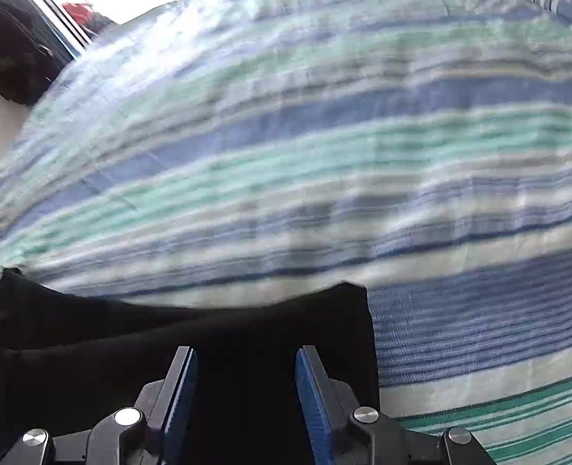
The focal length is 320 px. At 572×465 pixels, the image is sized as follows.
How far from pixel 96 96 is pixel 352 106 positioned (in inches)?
23.65

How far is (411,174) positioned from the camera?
0.20 m

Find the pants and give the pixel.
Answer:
[115,342]

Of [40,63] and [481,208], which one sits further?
[40,63]

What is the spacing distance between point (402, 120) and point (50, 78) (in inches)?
102.66

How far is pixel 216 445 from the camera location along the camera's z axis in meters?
0.12

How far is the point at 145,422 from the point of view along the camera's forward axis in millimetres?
64

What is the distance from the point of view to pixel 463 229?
16.5cm

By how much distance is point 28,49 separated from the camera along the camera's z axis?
1.46m

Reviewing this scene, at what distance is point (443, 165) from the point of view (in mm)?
200

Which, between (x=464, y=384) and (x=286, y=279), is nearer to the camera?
(x=464, y=384)

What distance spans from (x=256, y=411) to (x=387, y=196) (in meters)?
0.15

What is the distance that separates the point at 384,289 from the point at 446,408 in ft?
0.23

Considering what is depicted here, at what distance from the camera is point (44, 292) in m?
0.21

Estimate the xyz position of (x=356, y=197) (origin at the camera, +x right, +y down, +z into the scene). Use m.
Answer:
(0.046, -0.023, 0.204)

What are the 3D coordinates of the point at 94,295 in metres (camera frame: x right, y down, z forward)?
(-0.159, 0.050, 0.229)

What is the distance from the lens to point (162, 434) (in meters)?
0.06

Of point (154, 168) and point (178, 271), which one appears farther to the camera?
point (154, 168)
